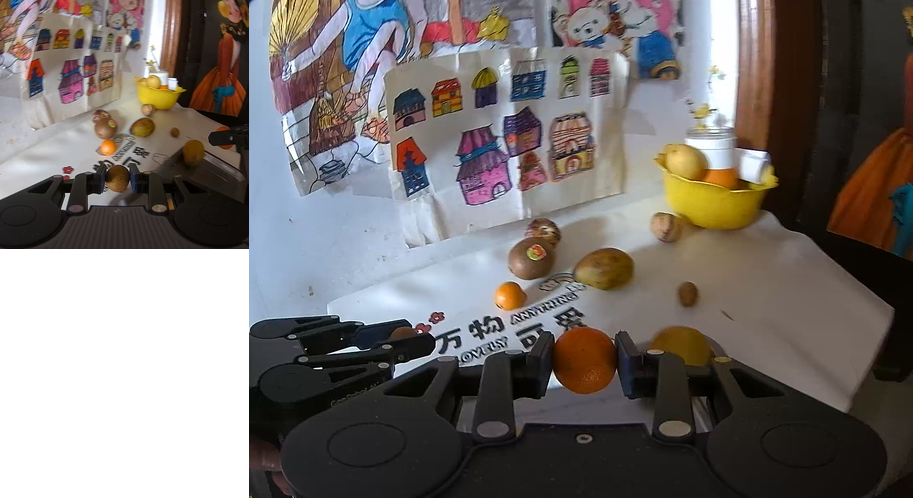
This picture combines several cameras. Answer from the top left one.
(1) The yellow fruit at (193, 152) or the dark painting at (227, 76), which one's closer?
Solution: The yellow fruit.
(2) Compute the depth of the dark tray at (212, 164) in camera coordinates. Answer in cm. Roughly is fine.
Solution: 31cm.
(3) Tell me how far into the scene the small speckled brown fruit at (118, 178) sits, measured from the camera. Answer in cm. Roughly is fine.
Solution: 13cm.
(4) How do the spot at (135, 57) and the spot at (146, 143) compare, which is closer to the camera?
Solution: The spot at (146, 143).
